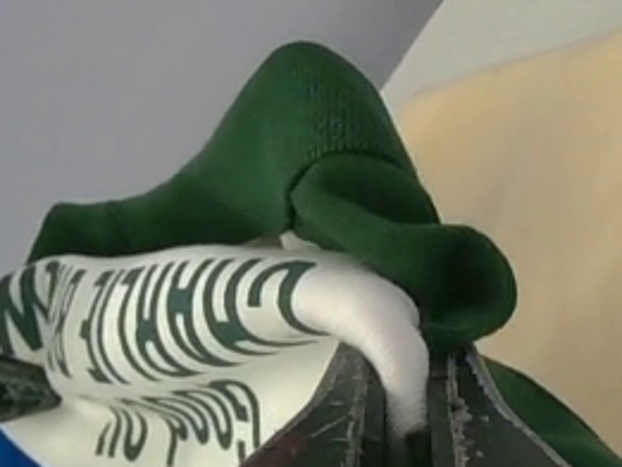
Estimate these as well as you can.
1. Check if the spot at (592, 232) is closer to camera than the spot at (270, 384).
(1) Yes (2) No
(2)
2. Between the spot at (337, 44) and the spot at (361, 341), which is at greater depth?
(1) the spot at (361, 341) (2) the spot at (337, 44)
(2)
3. Depth of the spot at (599, 163) from the viewer?
(1) 0.753 meters (2) 0.375 meters
(2)
4. depth of the spot at (144, 375)
(1) 0.118 meters (2) 0.222 meters (3) 0.062 meters
(2)
5. Kindly provide the distance between the spot at (599, 163) and the spot at (270, 384).
(1) 0.447 meters (2) 0.240 meters
(2)
